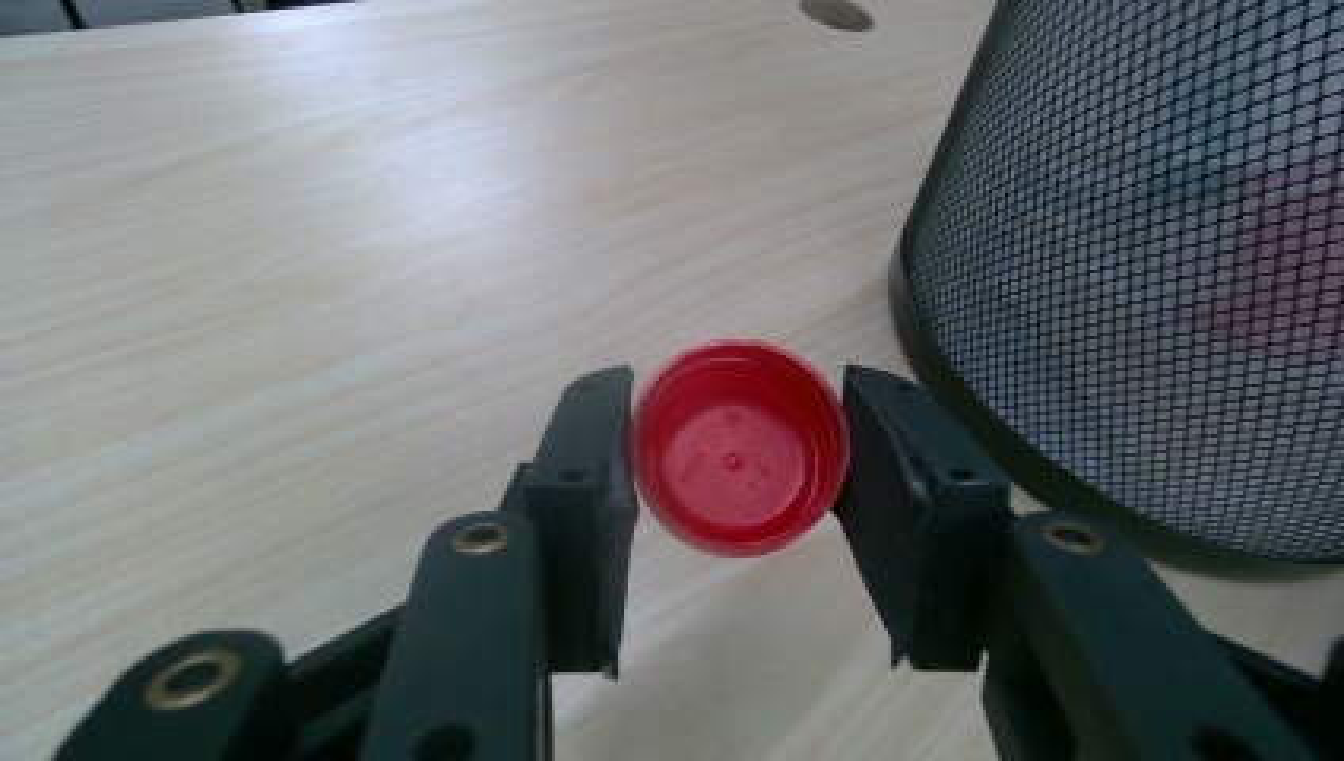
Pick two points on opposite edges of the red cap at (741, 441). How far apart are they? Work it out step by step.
True size ~ 2.9 cm
Endpoints: (741, 340), (741, 556)
Size in the image = 556 - 340 = 216 px
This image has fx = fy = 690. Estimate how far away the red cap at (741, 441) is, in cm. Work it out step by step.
Depth = focal length * true size / size in the image = 690 * 2.9 / 216 = 9.3 cm
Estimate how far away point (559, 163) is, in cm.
28.1
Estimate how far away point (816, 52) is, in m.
0.389
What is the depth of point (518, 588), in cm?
6.1
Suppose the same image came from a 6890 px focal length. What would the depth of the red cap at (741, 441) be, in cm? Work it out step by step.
Depth = focal length * true size / size in the image = 6890 * 2.9 / 216 = 92.5 cm
